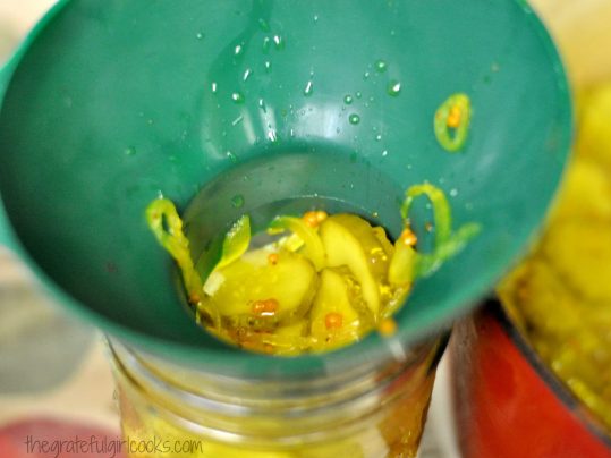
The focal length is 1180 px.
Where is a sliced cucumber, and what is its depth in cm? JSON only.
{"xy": [265, 285], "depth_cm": 35.3}
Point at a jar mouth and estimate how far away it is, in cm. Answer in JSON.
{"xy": [271, 396], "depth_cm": 31.5}
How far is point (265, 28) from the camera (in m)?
0.351
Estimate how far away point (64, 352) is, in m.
0.447
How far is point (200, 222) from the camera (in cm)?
35.6
